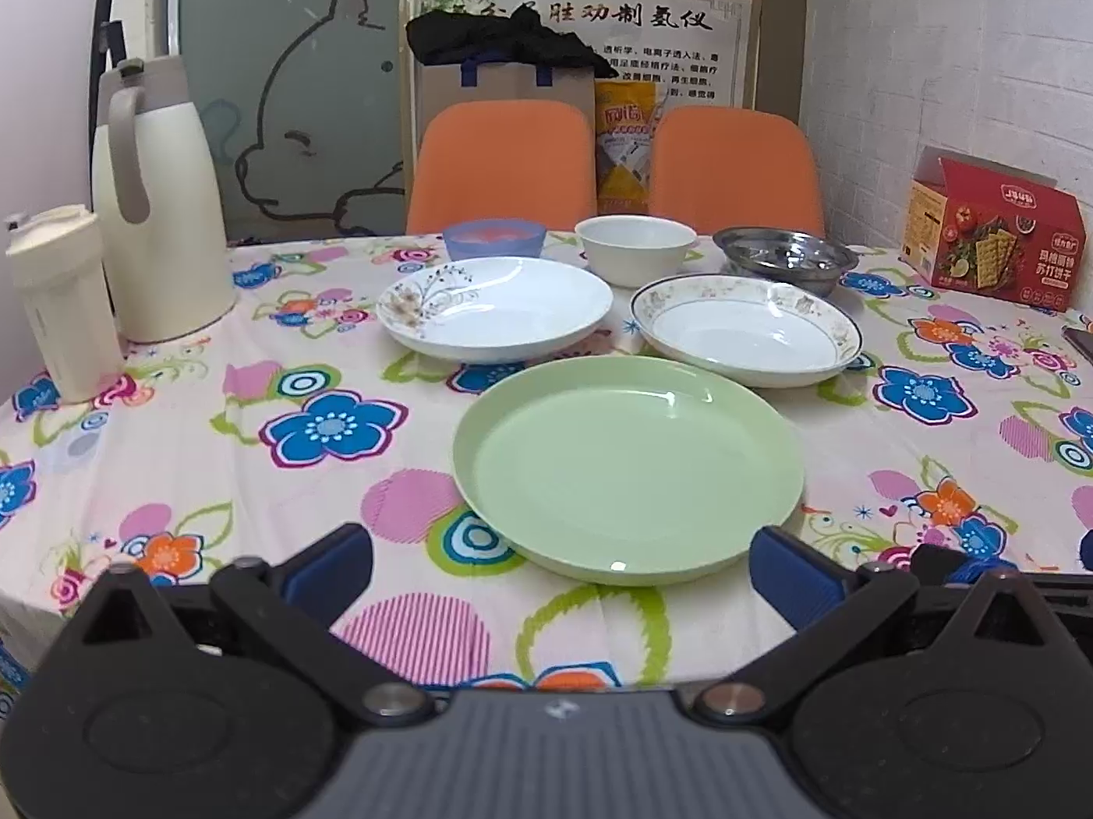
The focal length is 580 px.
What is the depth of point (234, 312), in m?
0.501
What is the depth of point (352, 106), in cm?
146.5
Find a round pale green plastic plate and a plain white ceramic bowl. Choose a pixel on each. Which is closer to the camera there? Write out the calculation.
Round pale green plastic plate: at (627, 467), depth ≈ 31.3 cm
Plain white ceramic bowl: at (635, 248), depth ≈ 50.2 cm
Compare the depths: 31.3 < 50.2
Answer: round pale green plastic plate
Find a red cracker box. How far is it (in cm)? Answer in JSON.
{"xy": [998, 237], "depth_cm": 54.6}
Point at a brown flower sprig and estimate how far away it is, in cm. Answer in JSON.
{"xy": [405, 301], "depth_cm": 46.5}
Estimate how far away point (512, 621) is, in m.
0.225
